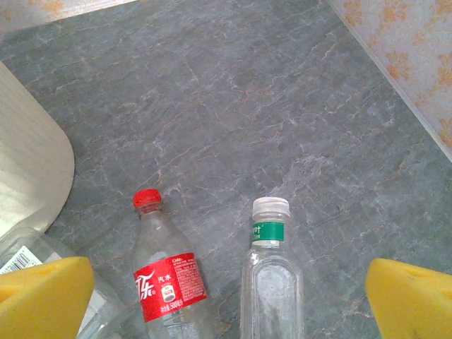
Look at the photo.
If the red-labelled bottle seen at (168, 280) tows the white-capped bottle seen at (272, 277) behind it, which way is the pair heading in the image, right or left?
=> left
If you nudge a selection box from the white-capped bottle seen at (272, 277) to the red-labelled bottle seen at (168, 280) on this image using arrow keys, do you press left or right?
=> left
